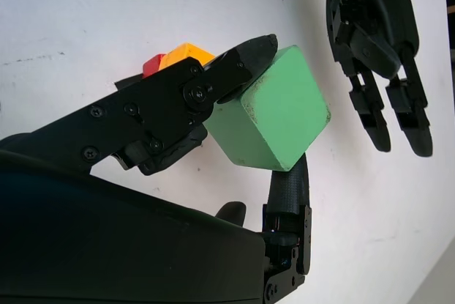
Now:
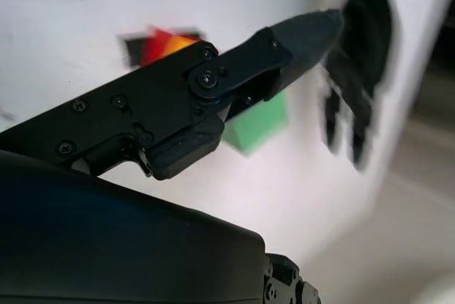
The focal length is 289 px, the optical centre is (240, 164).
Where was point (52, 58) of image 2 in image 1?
[48, 113]
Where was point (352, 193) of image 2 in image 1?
[436, 200]
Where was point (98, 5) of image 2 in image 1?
[83, 53]
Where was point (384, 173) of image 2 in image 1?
out of view
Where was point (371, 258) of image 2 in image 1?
out of view
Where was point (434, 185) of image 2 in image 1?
out of view
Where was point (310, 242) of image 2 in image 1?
[408, 274]
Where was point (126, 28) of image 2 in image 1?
[117, 68]
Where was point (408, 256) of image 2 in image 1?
out of view
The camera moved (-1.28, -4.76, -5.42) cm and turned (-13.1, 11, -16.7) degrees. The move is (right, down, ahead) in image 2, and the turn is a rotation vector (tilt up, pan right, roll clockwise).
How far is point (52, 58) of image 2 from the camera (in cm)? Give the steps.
Same point in image 1: (48, 113)
Lens distortion: small
Corrected for the turn = (48, 113) rotated by (13.1, -11, 16.7) degrees = (-30, -55)
Shift in y = -55 - 58 = -113 px
Pixels from centre = -55 - 164 = -219 px
Depth = (focal length * move down - pixels from centre * move ahead) / shift = (289 * (-4.76) - (-219) * (-5.42)) / (-113) = (-1375.64 - 1186.98) / (-113) = -2562.62 / (-113) = 22.7 cm
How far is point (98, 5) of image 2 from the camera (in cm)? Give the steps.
Same point in image 1: (83, 53)
Lens distortion: small
Corrected for the turn = (83, 53) rotated by (13.1, -11, 16.7) degrees = (33, -120)
Shift in y = -120 - 5 = -125 px
Pixels from centre = -120 - 164 = -284 px
Depth = (focal length * move down - pixels from centre * move ahead) / shift = (289 * (-4.76) - (-284) * (-5.42)) / (-125) = (-1375.64 - 1539.28) / (-125) = -2914.92 / (-125) = 23.3 cm
